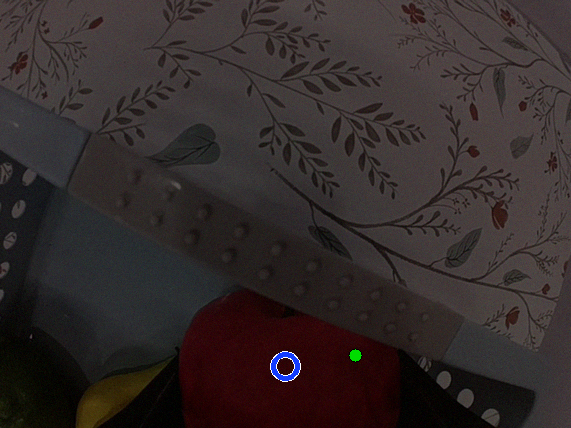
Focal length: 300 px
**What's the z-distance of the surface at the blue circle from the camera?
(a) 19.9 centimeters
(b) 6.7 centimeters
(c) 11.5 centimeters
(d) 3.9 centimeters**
b

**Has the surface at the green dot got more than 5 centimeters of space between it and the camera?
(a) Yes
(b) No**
a

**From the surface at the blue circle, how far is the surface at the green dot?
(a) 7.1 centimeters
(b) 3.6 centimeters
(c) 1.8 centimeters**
c

